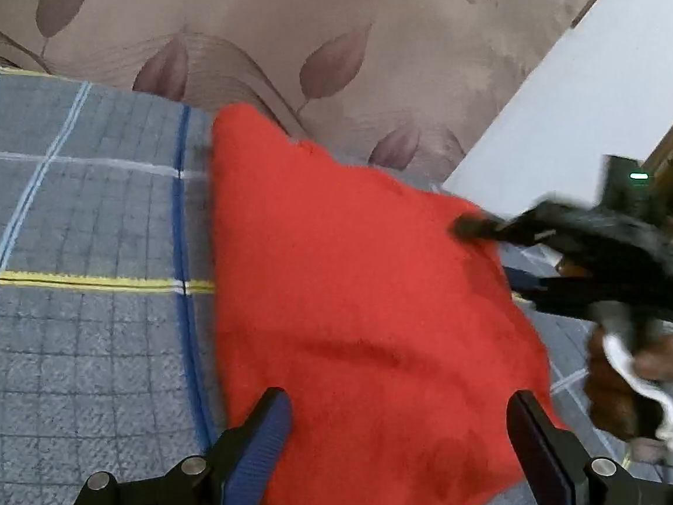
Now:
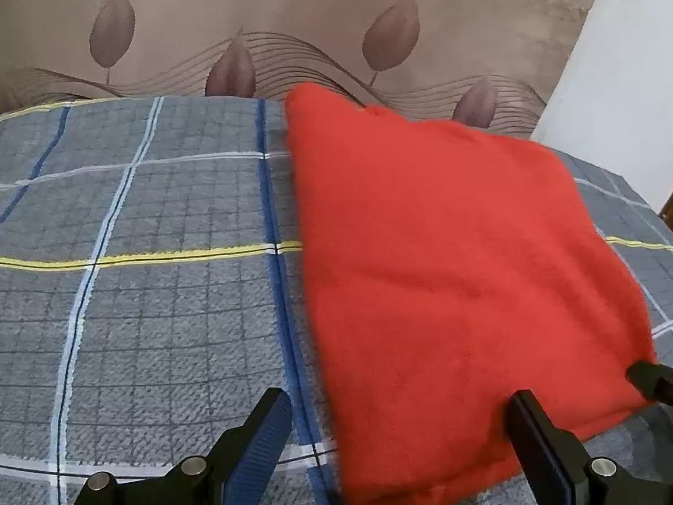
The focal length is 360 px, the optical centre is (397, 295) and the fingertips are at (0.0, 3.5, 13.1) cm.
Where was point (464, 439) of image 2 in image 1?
out of view
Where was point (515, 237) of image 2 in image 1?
[438, 308]
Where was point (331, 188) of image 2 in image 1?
[254, 228]
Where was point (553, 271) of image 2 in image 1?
[470, 348]
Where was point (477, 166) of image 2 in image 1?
[401, 224]
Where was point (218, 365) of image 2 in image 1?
[126, 419]
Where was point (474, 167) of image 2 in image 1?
[397, 226]
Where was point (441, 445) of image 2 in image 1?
out of view
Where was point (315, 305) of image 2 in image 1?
[229, 359]
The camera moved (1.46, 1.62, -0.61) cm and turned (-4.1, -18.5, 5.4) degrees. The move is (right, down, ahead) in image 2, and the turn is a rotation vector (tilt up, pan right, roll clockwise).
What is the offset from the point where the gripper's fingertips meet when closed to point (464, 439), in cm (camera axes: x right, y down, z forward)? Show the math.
Same point in image 1: out of view, so can't triangulate
Estimated depth ≈ 11.3 cm
Right of the camera ≈ 2.2 cm
Down from the camera ≈ 4.9 cm
Offset = (right, down, depth) - fingertips = (2.2, 4.9, 11.3) - (0.0, 3.5, 13.1) = (2.2, 1.4, -1.8) cm
Would closing now pinch that exact spot? maybe
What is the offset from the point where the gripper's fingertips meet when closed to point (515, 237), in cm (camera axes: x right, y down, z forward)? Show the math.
Same point in image 1: (438, 308)
Lens distortion: too large to triangulate
Estimated depth ≈ 17.6 cm
Right of the camera ≈ 6.0 cm
Down from the camera ≈ -3.0 cm
Offset = (right, down, depth) - fingertips = (6.0, -3.0, 17.6) - (0.0, 3.5, 13.1) = (6.0, -6.5, 4.5) cm
Would closing now pinch that exact spot? no
